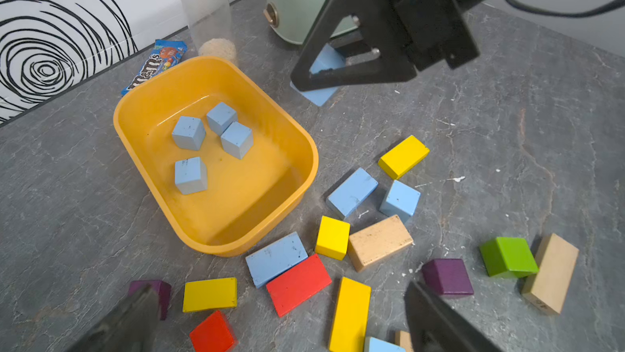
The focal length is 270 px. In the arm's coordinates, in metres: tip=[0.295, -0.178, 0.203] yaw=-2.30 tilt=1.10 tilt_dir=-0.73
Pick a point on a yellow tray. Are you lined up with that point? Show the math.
Yellow tray: at (223, 218)
Spot straight below the gripper: (283, 325)
Error right in the picture ≈ -0.069 m
Error up in the picture ≈ 0.098 m
Picture right, in the arm's axes = (cos(yaw), sin(yaw)) = (cos(-2.30), sin(-2.30)) = (-0.666, -0.746)
Picture up, in the arm's axes = (-sin(yaw), cos(yaw)) = (0.746, -0.666)
Move = error right × picture right + error up × picture up = -0.069 × (-0.666, -0.746) + 0.098 × (0.746, -0.666) = (0.119, -0.014) m
Goal = tip + move = (0.295, -0.178) + (0.119, -0.014) = (0.414, -0.192) m
Distance to move = √(0.119² + (-0.014)²) = 0.120 m
Lined up (within 0.02 m)? 0.120 ≥ 0.02, so no
